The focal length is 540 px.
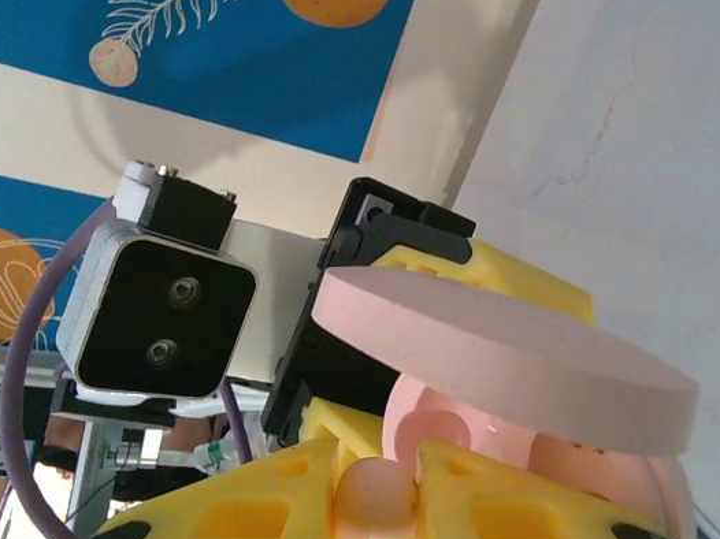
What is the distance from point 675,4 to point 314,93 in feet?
1.279

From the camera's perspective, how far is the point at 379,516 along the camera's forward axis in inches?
3.25

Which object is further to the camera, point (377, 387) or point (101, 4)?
point (101, 4)

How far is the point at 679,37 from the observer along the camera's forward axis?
1.418 feet

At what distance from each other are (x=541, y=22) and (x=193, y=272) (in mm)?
605

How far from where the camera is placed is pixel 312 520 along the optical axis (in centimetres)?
6.4

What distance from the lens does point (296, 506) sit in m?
0.067

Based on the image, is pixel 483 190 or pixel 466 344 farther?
pixel 483 190

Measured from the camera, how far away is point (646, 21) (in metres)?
0.468

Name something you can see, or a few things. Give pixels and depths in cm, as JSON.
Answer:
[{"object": "peach-pink earbud", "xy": [375, 516], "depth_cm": 8.3}]

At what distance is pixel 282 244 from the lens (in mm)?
173

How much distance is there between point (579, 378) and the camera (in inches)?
2.69

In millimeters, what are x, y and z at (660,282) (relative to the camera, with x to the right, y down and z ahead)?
(232, 10, 408)

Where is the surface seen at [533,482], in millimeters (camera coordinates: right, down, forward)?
(24, 29, 73)

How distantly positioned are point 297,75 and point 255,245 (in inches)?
20.87

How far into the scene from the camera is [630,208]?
17.60 inches

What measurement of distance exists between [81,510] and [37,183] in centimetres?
51.1

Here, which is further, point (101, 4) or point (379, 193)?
point (101, 4)
